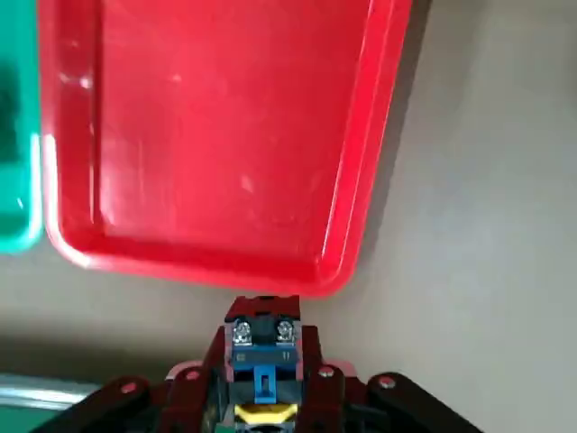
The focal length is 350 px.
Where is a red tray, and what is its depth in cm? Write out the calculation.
Pixel: (213, 131)
Edges: (44, 147), (380, 147)
Size in the image = 380 − 44 = 336 px
Real size ≈ 26.4 cm
Distance = focal length × real size / size in the image = 350 × 26.4 / 336 = 27.5 cm
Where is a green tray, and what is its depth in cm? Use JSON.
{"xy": [21, 194], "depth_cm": 31.0}
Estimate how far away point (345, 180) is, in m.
0.30
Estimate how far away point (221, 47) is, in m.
0.28
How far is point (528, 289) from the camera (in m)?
0.34
